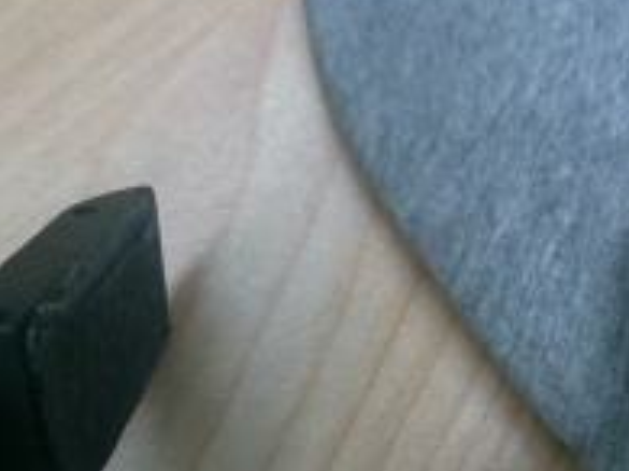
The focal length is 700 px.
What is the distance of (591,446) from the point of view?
0.09m

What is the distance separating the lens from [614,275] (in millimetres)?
101

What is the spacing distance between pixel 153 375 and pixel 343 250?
0.109 feet

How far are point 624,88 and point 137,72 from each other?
0.267 ft

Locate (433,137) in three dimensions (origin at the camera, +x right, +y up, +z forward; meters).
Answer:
(0.019, 0.016, 0.112)

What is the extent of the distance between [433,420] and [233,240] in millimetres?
40

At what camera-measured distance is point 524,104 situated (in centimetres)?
11.2

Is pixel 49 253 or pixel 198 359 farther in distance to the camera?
pixel 198 359

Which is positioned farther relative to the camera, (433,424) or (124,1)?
(124,1)

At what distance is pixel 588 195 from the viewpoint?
0.347ft

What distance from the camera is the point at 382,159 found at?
4.37 inches

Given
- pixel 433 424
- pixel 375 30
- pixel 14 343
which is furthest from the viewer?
pixel 375 30

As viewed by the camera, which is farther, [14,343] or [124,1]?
[124,1]

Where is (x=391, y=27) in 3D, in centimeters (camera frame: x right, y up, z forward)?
(1.4, 3.6, 12.0)

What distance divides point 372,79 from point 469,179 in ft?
0.08

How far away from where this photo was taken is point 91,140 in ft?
0.38

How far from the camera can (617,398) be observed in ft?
0.31

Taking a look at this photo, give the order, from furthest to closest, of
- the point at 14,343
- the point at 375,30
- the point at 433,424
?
the point at 375,30
the point at 433,424
the point at 14,343

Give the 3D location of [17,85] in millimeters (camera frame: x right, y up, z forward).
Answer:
(-49, 25, 120)

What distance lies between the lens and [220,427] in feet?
0.32

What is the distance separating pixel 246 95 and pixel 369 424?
56mm

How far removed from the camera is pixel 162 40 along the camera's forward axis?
0.399 feet

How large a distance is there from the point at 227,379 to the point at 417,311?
29mm
